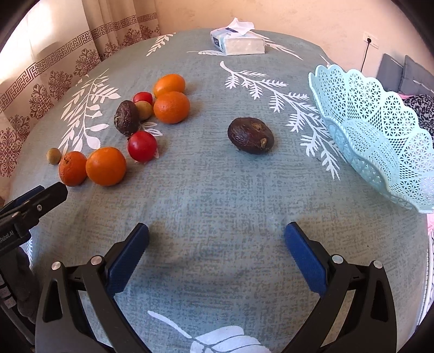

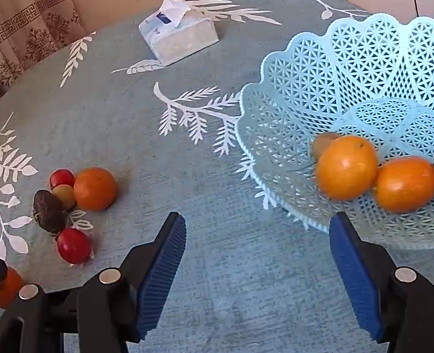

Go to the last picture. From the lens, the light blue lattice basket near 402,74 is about 214 mm away.
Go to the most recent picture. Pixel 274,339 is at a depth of 142 mm.
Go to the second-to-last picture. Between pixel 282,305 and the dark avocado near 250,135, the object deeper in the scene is the dark avocado near 250,135.
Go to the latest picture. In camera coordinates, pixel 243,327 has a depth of 153 mm.
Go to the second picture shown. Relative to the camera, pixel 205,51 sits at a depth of 379 mm.
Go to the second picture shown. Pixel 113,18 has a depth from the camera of 1056 mm.
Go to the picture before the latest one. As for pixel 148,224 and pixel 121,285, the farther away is pixel 148,224.
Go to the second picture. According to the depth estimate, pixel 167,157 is 267 mm from the camera.
